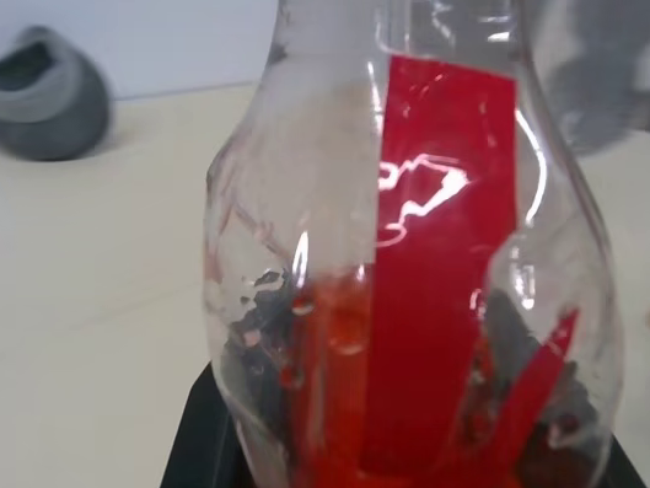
**Question:** Find the depth of the surface at 200,405. Use millimetres. Return JSON.
**Answer:** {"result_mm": 67}

**Question:** Find the depth of the surface at 49,103. Use millimetres. Return JSON.
**Answer:** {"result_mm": 416}

**Question:** Find the depth of the surface at 237,472. Use millimetres. Return JSON.
**Answer:** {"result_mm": 59}

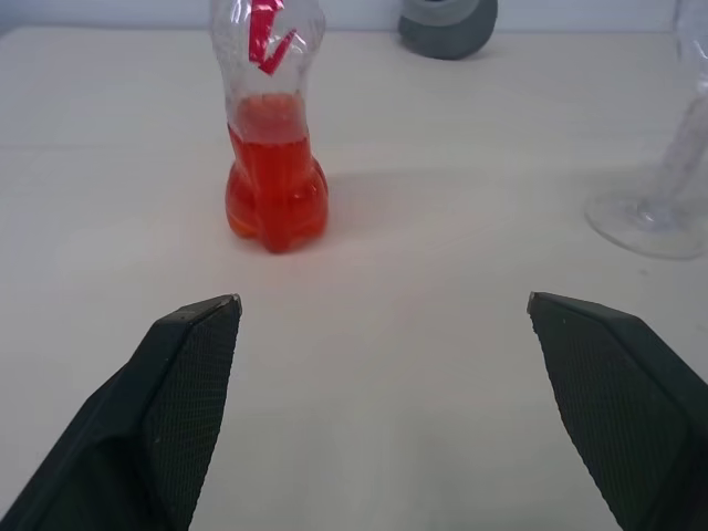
**Question:** Find the depth of the surface at 597,434. Use millimetres. Return JSON.
**Answer:** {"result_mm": 75}

**Question:** Find the depth of the surface at 264,50. Use millimetres. Return JSON.
**Answer:** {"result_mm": 195}

**Question:** Find the depth of the surface at 620,403. Use millimetres. Return JSON.
**Answer:** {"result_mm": 69}

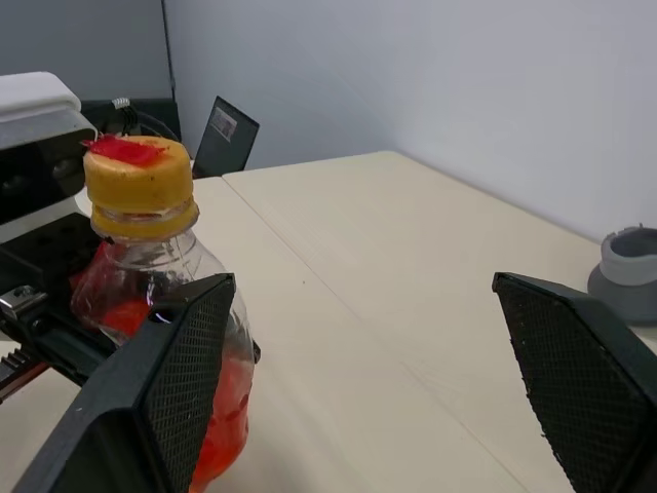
**Question:** Find the depth of the surface at 611,441. Use millimetres. Return JSON.
**Answer:** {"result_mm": 63}

**Question:** Find the depth of the surface at 183,380. Use millimetres. Return JSON.
**Answer:** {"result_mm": 70}

**Question:** Find the depth of the surface at 210,321. Use millimetres. Return JSON.
**Answer:** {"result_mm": 87}

